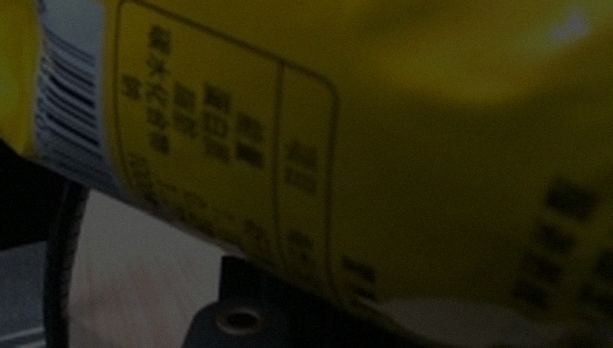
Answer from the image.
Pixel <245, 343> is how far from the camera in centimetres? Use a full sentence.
In this image, the depth of pixel <245, 343> is roughly 7.0 cm.
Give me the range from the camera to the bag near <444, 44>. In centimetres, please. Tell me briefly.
The depth at the bag near <444, 44> is 5.2 cm.
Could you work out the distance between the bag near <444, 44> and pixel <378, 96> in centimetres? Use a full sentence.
The distance of the bag near <444, 44> from pixel <378, 96> is about 0.7 cm.
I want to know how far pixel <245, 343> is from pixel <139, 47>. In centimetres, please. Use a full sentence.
Pixel <139, 47> lies at a distance from pixel <245, 343> of about 3.4 cm.
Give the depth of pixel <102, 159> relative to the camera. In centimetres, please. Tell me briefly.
The camera sees pixel <102, 159> at a depth of 7.2 cm.
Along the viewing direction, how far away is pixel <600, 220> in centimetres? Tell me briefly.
Measured from the camera, pixel <600, 220> is 5.1 cm away.
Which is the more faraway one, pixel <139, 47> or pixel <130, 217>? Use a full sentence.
From the camera's viewpoint, the farther of pixel <139, 47> and pixel <130, 217> is pixel <130, 217>.
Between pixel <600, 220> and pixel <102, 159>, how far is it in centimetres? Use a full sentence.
The vector from pixel <102, 159> to pixel <600, 220> has a length of 5.1 cm.
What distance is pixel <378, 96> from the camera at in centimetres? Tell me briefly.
In camera coordinates, pixel <378, 96> has a depth of 5.4 cm.
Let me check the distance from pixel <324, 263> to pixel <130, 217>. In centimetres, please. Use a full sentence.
Measured point to point, pixel <324, 263> and pixel <130, 217> are 29.1 cm apart.
